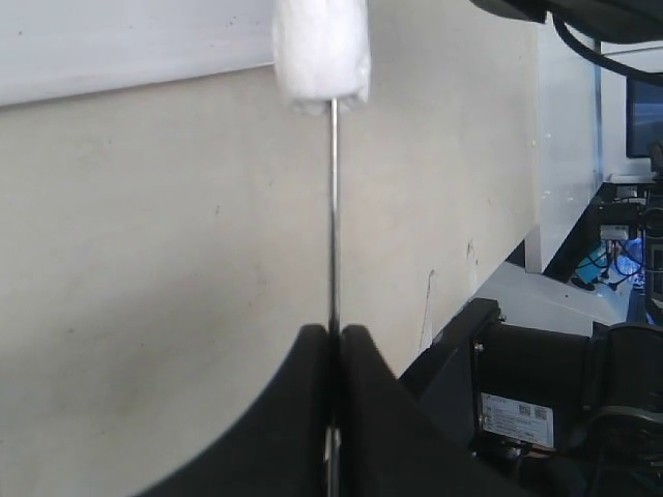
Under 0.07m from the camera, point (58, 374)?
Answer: No.
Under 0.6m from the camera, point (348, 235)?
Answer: Yes.
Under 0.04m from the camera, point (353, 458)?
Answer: No.
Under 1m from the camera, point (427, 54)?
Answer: Yes.
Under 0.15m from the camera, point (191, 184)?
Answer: No.
